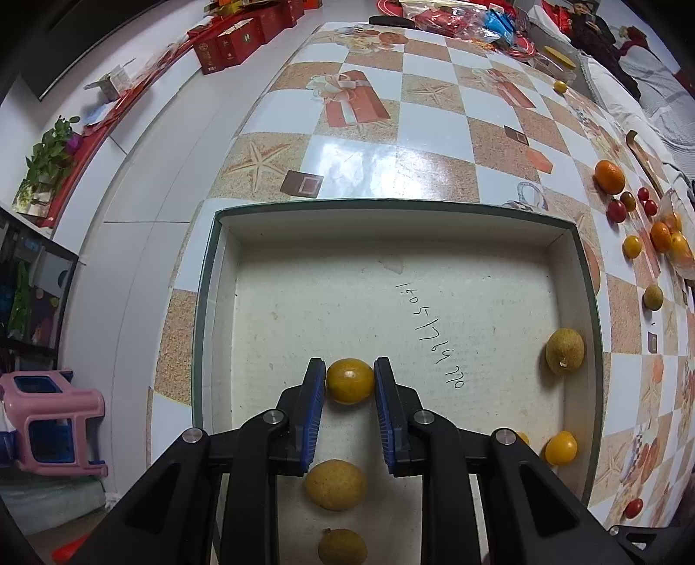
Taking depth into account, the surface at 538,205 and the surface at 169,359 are 28 cm apart.
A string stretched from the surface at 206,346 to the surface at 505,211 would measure 16 cm.
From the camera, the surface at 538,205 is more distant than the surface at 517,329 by 3 cm.
